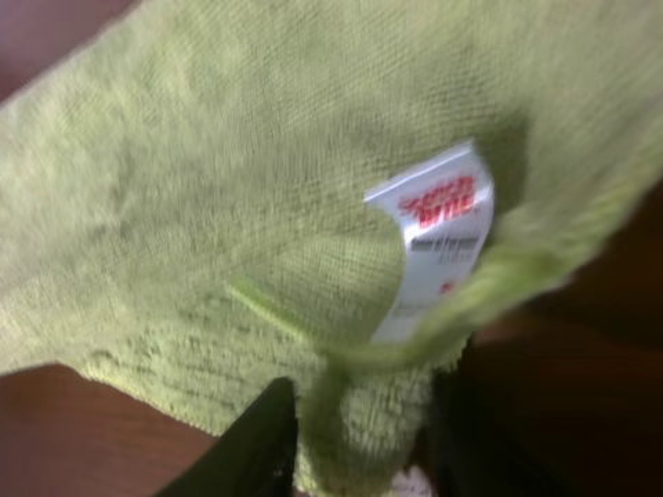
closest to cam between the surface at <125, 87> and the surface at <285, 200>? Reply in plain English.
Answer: Looking at the surface at <125, 87> and the surface at <285, 200>, the camera sits closer to the surface at <285, 200>.
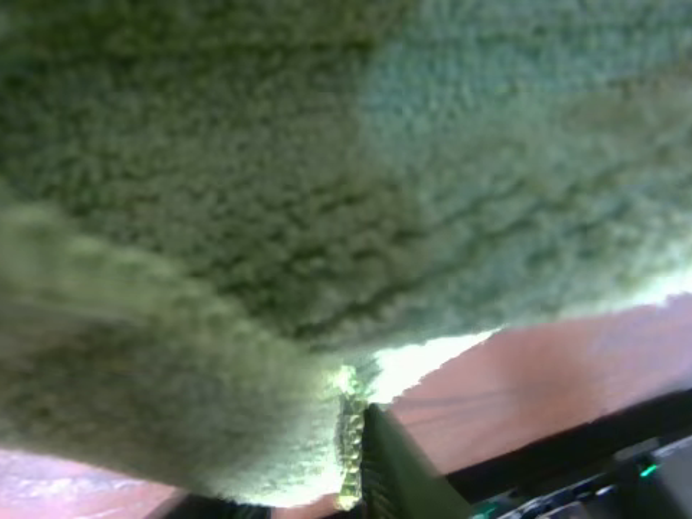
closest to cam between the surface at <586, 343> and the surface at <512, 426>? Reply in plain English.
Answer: Looking at the surface at <586, 343> and the surface at <512, 426>, the camera sits closer to the surface at <586, 343>.
